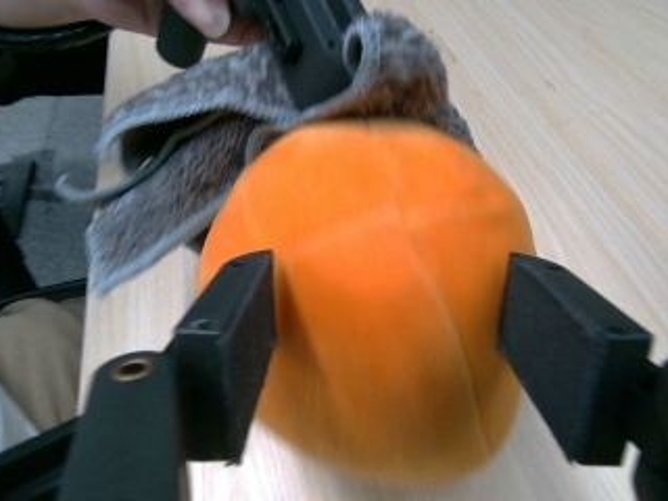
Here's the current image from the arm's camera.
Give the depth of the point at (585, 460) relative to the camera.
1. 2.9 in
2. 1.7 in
1.
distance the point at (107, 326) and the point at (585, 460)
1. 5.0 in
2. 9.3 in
2.
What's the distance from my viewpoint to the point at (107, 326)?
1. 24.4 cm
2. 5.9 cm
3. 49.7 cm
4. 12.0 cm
1.
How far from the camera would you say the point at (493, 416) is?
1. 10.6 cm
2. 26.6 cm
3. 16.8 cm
1.
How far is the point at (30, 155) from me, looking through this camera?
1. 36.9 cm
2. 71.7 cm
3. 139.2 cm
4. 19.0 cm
3.
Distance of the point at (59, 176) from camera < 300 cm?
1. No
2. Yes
2.
